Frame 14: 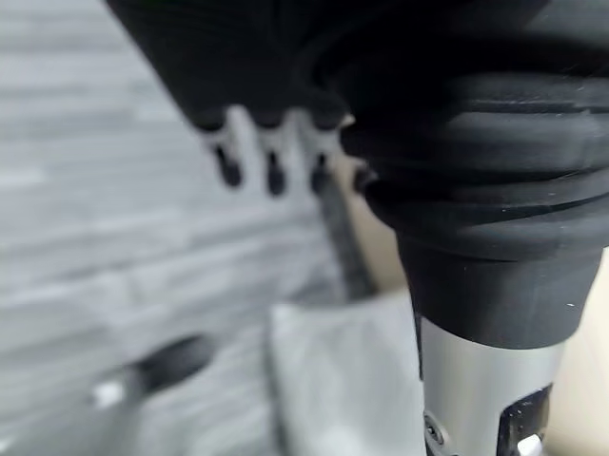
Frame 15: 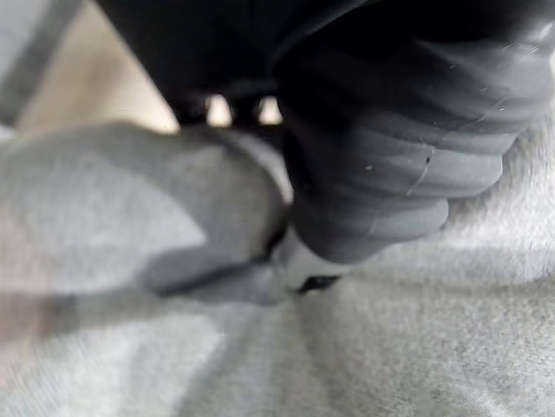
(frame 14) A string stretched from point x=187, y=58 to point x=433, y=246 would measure seven centimetres.
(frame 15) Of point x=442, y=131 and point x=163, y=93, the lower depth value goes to point x=442, y=131.
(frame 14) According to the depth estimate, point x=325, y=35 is six centimetres from the camera.
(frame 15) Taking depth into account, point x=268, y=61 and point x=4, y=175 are ten centimetres apart.
